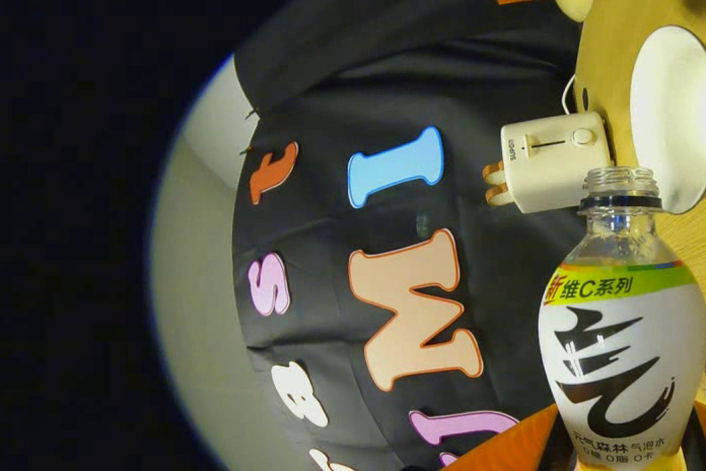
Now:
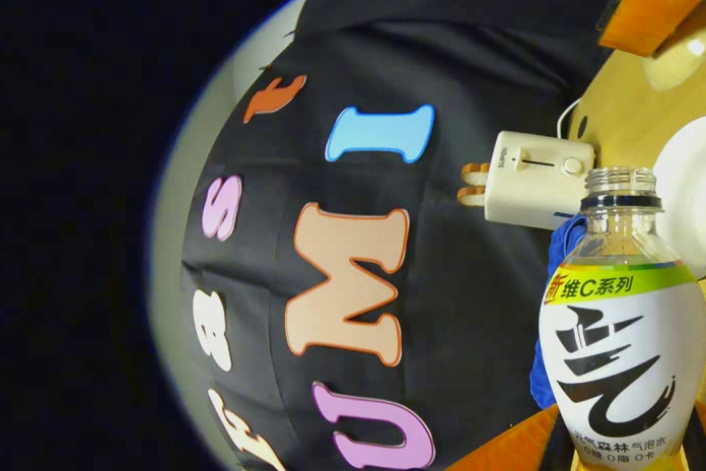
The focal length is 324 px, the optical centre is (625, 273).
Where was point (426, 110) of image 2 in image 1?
[430, 132]
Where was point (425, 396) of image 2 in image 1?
[517, 397]
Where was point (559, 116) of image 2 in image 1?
[561, 96]
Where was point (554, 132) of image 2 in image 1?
[561, 112]
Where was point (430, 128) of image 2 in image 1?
[441, 147]
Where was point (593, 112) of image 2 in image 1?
[589, 80]
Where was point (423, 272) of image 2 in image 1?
[481, 280]
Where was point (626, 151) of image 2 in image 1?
[627, 107]
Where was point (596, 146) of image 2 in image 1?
[602, 112]
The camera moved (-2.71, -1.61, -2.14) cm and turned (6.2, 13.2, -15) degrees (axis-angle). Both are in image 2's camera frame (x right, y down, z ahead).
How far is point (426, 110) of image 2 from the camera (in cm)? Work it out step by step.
In image 1: (430, 132)
Lens distortion: too large to triangulate
Depth by eye ≈ 60.1 cm
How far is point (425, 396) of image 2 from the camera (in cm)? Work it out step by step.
In image 1: (517, 397)
Lens distortion: too large to triangulate
Depth by eye ≈ 55.0 cm
